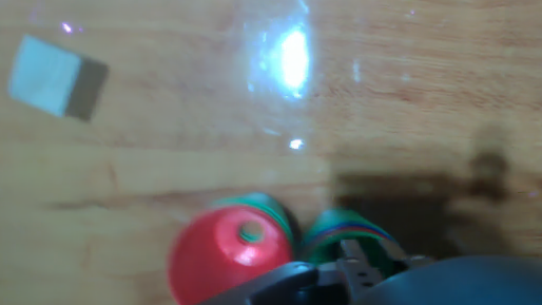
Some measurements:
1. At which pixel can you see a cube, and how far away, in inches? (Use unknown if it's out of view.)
(x=55, y=77), 14 inches
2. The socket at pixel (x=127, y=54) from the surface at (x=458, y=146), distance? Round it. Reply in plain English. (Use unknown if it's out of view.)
unknown
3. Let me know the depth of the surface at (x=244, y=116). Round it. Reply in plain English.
Approximately 16 inches.
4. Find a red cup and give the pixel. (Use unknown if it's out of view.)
(x=229, y=259)
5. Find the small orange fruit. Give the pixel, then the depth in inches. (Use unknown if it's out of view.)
unknown
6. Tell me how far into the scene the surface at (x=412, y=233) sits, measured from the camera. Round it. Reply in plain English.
It's roughly 16 inches from the lens.
